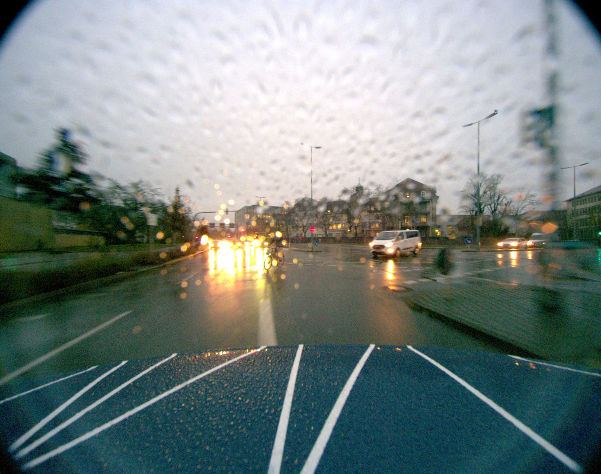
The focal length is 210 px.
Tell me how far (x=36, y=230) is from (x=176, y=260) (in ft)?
82.7

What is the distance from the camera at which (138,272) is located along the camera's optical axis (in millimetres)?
10998

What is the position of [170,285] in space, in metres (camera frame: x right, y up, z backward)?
(-4.92, -1.74, -7.90)

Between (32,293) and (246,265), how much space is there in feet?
28.8

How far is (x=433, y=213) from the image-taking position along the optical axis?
6853 centimetres

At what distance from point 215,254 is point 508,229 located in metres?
75.1

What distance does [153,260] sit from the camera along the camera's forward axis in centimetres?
1374

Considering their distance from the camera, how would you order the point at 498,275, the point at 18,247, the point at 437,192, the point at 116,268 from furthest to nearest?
the point at 437,192
the point at 18,247
the point at 116,268
the point at 498,275

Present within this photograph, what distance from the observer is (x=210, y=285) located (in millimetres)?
7949

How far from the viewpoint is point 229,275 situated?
32.6 feet

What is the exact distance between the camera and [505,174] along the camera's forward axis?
230 ft

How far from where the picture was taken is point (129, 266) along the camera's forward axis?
10.7 m

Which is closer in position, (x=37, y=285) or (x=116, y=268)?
(x=37, y=285)

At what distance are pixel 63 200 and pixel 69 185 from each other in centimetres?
63

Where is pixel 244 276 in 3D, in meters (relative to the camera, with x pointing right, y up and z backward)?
(-2.65, -1.71, -9.72)

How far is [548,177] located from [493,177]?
92.8 m

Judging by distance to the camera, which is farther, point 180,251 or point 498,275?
point 180,251

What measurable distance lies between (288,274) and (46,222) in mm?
38288

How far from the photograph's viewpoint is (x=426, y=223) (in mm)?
69609

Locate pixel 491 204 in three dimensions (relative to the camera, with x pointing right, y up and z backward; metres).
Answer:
(55.64, 10.40, -61.96)

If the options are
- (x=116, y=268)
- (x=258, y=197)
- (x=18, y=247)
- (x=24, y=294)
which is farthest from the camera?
(x=258, y=197)

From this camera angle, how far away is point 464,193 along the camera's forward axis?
6347 centimetres
